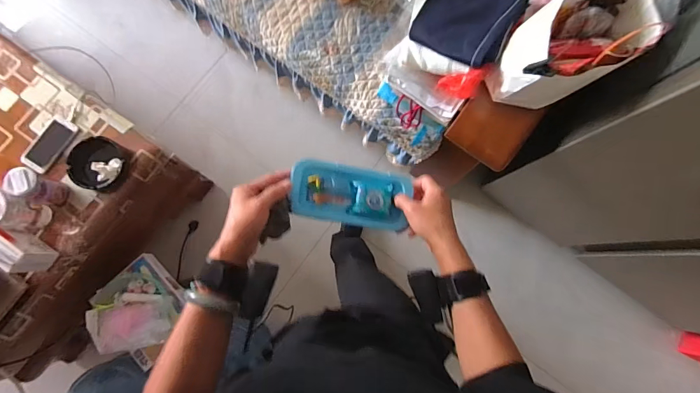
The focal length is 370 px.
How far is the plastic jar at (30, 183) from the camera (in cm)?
88.9
